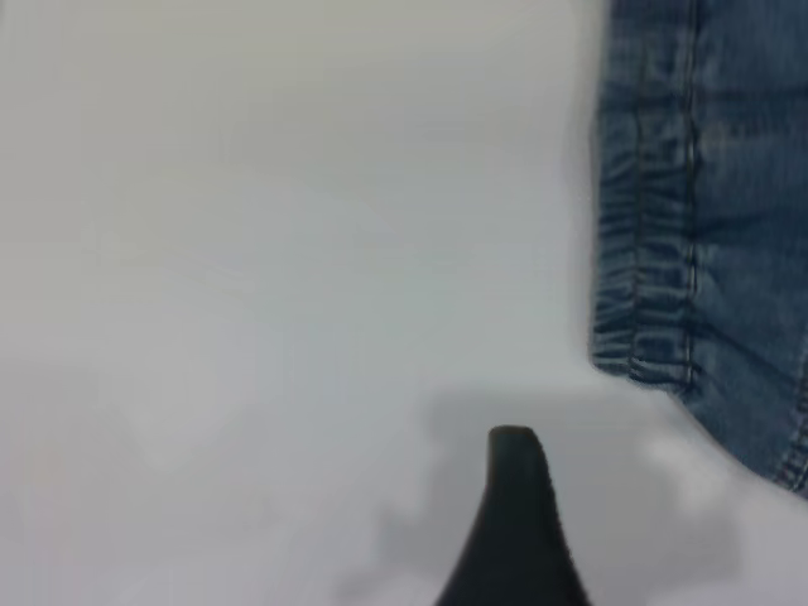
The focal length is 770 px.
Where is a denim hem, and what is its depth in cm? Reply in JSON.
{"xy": [647, 251], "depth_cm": 34.4}
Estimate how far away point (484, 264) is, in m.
0.369
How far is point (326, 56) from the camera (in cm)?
40.1
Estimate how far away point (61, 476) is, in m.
0.389
